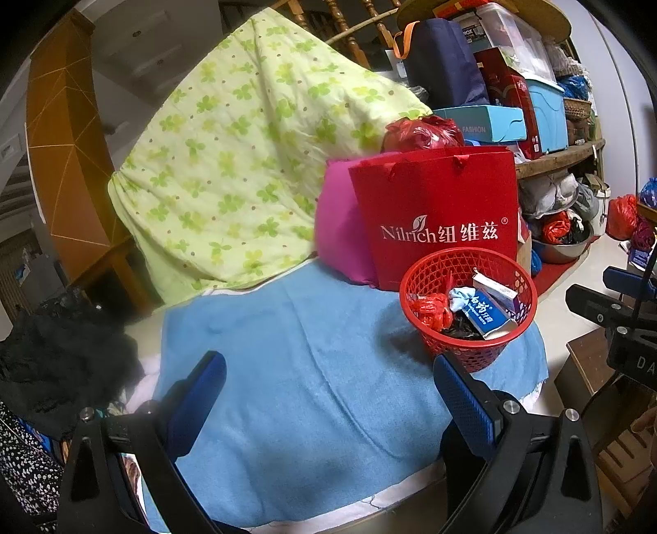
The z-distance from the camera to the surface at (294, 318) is 68.9 centimetres.
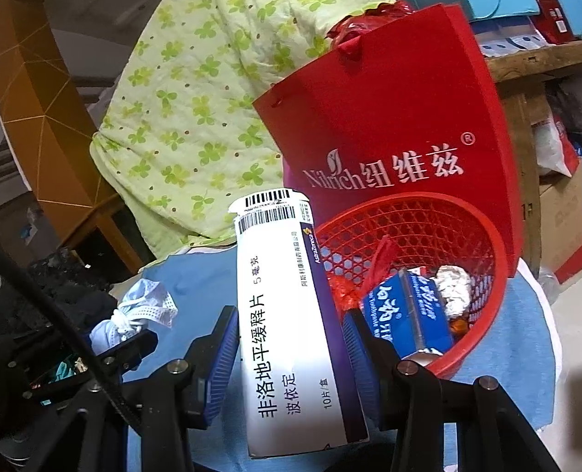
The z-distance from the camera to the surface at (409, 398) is 6.2 centimetres.
